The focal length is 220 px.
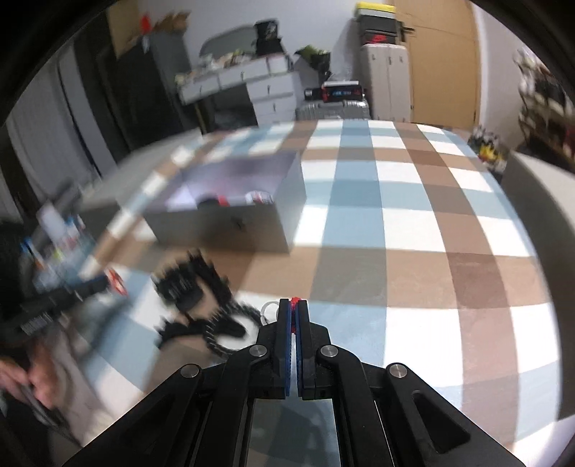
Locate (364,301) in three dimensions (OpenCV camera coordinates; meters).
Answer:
(0.056, 0.042, 0.168)

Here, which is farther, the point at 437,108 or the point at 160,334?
the point at 437,108

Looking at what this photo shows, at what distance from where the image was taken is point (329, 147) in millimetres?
384

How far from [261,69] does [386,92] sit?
0.886 meters

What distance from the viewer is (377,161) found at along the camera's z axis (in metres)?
0.320

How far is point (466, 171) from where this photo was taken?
0.269 meters

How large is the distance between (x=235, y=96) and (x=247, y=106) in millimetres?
172

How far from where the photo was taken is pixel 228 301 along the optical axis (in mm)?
186

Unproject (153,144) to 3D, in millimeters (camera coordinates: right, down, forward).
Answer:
(-1430, -1067, 1742)

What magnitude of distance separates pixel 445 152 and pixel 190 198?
1.503 ft

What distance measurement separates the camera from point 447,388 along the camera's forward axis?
10.3cm

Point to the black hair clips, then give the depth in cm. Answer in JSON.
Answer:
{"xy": [186, 287], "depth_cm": 18.1}

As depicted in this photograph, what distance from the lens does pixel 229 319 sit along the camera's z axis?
0.164 meters

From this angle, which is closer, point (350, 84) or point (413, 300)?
point (413, 300)

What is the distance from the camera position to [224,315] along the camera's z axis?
16.7 cm

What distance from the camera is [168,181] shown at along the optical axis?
26.3cm

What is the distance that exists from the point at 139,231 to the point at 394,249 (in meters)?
0.385

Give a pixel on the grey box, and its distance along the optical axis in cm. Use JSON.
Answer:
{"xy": [230, 222], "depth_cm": 20.0}

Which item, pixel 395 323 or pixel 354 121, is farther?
pixel 354 121

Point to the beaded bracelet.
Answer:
(230, 323)
